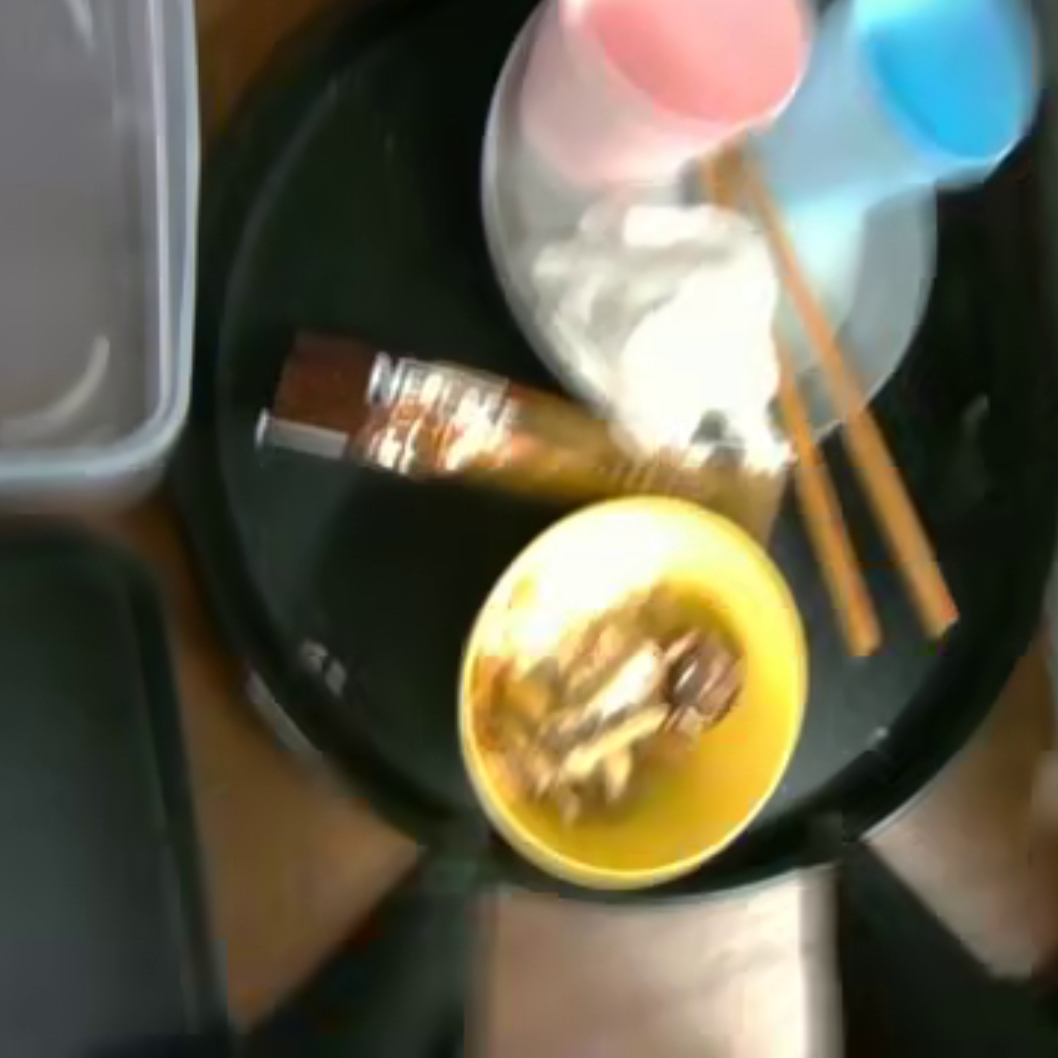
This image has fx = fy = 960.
Quick check: the small yellow bowl wider than 16 cm?
Answer: no
